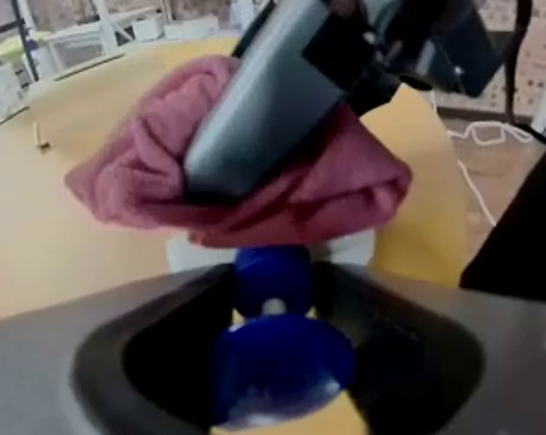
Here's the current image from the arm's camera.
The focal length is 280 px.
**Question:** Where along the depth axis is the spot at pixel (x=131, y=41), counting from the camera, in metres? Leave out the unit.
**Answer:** 1.306

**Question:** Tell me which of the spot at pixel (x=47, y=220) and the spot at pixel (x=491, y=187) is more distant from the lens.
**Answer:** spot at pixel (x=491, y=187)

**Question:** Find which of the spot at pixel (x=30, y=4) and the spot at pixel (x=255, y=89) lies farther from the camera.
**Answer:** spot at pixel (x=30, y=4)

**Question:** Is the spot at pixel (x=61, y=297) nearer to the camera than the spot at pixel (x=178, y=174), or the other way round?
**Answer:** spot at pixel (x=178, y=174)

